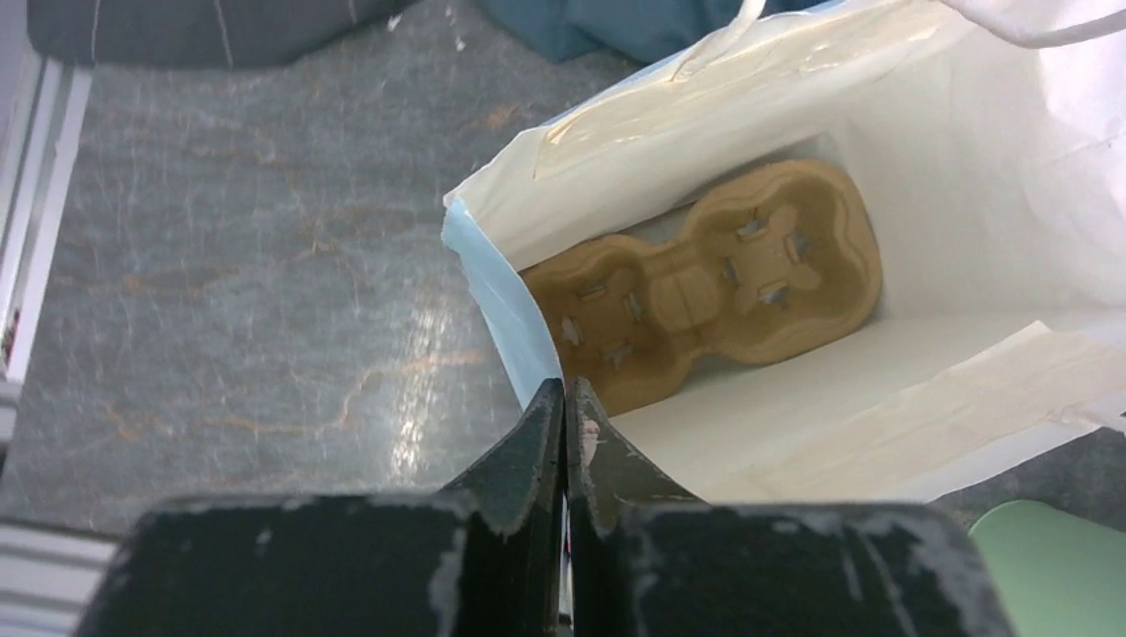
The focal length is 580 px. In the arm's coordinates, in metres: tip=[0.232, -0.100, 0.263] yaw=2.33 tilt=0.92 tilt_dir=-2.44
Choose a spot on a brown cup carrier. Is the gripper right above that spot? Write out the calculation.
Brown cup carrier: at (756, 288)
Where the gripper would land: (537, 359)
Offset right in the picture ≈ 0.109 m
Offset up in the picture ≈ 0.040 m
Picture right, in the arm's axes = (cos(yaw), sin(yaw)) = (cos(2.33), sin(2.33)) = (-0.688, 0.725)
Picture up, in the arm's axes = (-sin(yaw), cos(yaw)) = (-0.725, -0.688)
Move = offset right × picture right + offset up × picture up = 0.109 × (-0.688, 0.725) + 0.040 × (-0.725, -0.688) = (-0.104, 0.052) m
Goal = tip + move = (0.232, -0.100) + (-0.104, 0.052) = (0.128, -0.048) m
Length of the move = √((-0.104)² + 0.052²) = 0.116 m
Lined up (within 0.02 m)? 0.116 ≥ 0.02, so no
